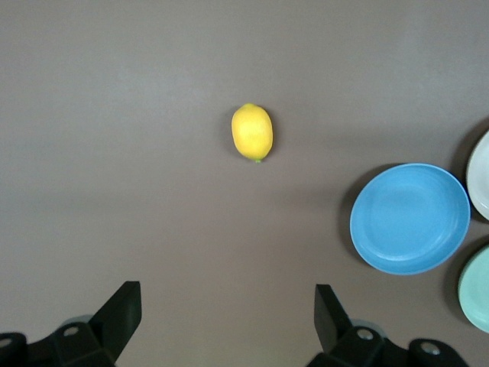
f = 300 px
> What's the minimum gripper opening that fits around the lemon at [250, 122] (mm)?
Probably around 60 millimeters.
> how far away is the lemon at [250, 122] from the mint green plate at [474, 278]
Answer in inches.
I get 19.0 inches.
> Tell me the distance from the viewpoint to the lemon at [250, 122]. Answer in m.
Maybe 0.440 meters.
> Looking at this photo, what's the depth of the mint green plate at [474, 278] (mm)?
522 millimeters.
